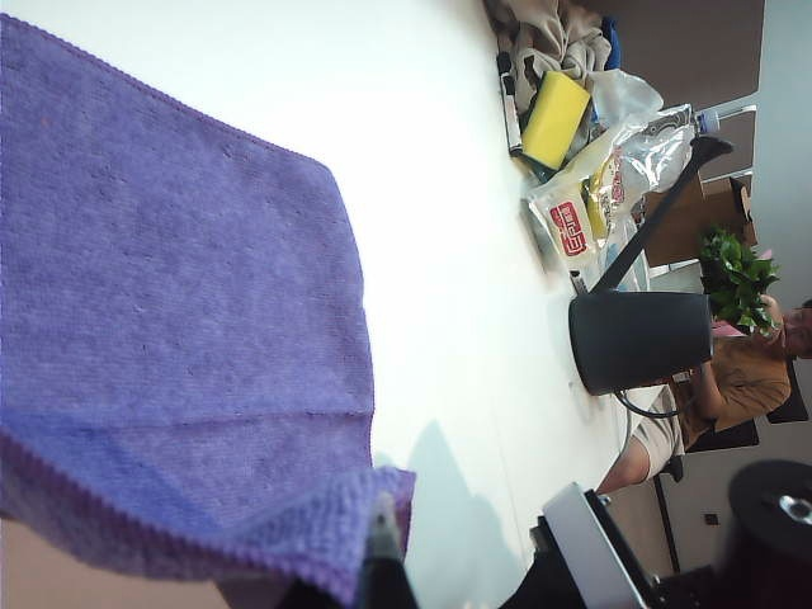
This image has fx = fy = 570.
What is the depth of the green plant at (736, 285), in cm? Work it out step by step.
True span ≈ 18.8 cm
Edge pixels: (734, 324), (740, 243)
Span in the image = √((740 − 734)² + (324 − 243)²) = 81 px
Depth = focal length × true span ÷ span in the image = 570 × 18.8 ÷ 81 = 132.3 cm
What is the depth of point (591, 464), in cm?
75.3
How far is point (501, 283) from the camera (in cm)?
60.8
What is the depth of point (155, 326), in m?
0.245
